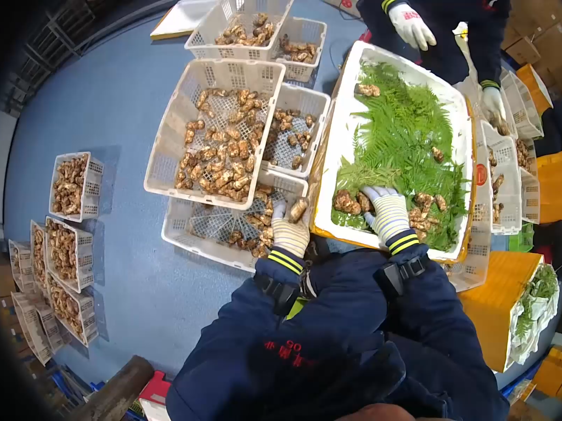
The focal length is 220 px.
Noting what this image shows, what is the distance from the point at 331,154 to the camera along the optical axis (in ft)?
1.494

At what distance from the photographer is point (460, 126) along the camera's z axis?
0.490 metres

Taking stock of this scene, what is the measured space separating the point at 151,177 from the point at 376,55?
2.649ft

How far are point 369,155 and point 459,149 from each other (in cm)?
33.9

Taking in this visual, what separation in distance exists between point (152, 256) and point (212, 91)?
79.0cm

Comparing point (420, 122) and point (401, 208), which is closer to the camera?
point (401, 208)

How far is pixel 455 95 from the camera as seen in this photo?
0.488 m

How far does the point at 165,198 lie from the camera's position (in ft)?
3.034

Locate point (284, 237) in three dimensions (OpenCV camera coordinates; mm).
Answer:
(7, 57, 461)

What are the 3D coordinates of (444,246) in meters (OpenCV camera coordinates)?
(0.453, 0.105, 0.468)

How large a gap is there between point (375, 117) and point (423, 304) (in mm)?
484

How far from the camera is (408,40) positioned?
1.143 ft

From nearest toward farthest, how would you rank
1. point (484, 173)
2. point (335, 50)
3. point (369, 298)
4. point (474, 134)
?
point (369, 298) → point (474, 134) → point (484, 173) → point (335, 50)

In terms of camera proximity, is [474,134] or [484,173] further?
[484,173]

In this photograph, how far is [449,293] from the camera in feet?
0.943

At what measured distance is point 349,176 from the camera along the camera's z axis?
0.508m

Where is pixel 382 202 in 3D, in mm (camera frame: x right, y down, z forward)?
(220, -17, 429)

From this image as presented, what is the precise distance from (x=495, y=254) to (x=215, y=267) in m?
1.552

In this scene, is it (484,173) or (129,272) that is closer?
(484,173)

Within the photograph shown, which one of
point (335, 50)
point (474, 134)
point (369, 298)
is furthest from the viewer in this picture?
point (335, 50)

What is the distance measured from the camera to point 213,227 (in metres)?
0.892

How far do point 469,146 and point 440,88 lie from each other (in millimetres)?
231

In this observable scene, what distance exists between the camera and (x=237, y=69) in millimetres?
620
